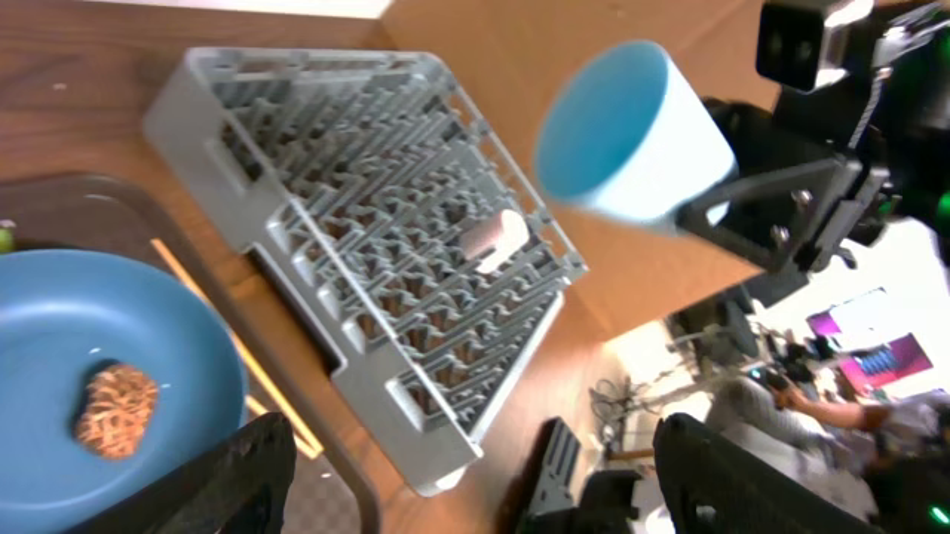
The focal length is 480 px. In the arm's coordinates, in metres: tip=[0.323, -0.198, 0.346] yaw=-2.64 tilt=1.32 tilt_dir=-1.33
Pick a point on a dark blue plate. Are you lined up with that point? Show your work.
Dark blue plate: pixel (97, 310)
Going straight down, the gripper lands: below the image
Error right in the image ≈ -0.068 m
Error up in the image ≈ 0.176 m
Image right, in the arm's axes = (cos(yaw), sin(yaw)) = (cos(-2.64), sin(-2.64)) = (-0.877, -0.481)
Image up, in the arm's axes = (-sin(yaw), cos(yaw)) = (0.481, -0.877)
Move = error right × image right + error up × image up = -0.068 × (-0.877, -0.481) + 0.176 × (0.481, -0.877) = (0.144, -0.122) m
New position = tip + move = (0.323, -0.198) + (0.144, -0.122) = (0.467, -0.320) m
Length of the move = √(0.144² + (-0.122)²) = 0.189 m
Lined up (within 0.02 m)? 0.189 ≥ 0.02, so no
